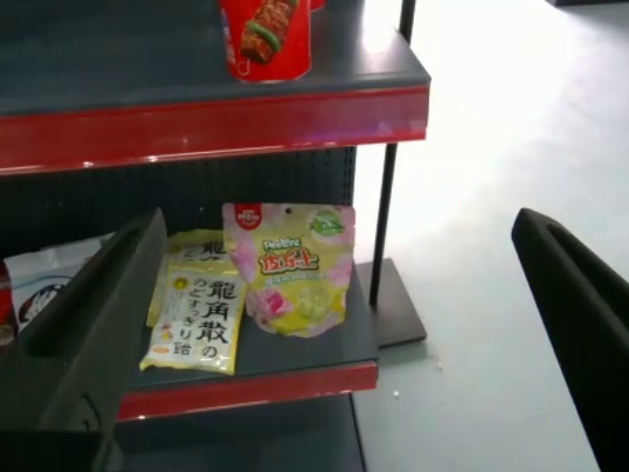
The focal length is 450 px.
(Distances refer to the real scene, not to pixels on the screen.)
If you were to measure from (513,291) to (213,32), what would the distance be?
1.320 meters

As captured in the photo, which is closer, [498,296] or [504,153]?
[498,296]

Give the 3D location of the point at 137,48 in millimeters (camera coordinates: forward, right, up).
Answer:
(388, -156, 163)

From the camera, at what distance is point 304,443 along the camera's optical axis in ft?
3.268

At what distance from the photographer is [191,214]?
0.807 metres

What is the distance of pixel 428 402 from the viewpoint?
118.9 cm

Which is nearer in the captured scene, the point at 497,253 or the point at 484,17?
the point at 497,253

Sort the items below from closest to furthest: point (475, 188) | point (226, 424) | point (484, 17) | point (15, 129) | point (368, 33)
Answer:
point (15, 129), point (368, 33), point (226, 424), point (475, 188), point (484, 17)

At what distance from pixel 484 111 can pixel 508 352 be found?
1.314 metres

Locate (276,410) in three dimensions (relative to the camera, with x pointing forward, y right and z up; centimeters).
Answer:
(104.0, -9.2, -40.6)

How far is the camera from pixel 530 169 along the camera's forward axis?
6.265 feet

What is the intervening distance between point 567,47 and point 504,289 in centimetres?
194.2

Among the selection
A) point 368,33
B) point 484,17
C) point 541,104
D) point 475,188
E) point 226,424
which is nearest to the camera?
point 368,33

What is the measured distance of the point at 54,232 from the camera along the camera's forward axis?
78.1cm

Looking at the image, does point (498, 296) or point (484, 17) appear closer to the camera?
point (498, 296)

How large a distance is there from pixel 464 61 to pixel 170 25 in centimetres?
241.6

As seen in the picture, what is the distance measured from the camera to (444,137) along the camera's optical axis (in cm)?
204.7

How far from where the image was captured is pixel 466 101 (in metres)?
2.240

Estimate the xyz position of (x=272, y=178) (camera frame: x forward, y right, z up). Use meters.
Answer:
(0.793, -0.078, 0.100)

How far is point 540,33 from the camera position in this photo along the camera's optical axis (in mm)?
2785

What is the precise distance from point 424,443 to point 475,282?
57.3 cm

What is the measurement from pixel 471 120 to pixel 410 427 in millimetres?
1502

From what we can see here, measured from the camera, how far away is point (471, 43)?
2665 millimetres
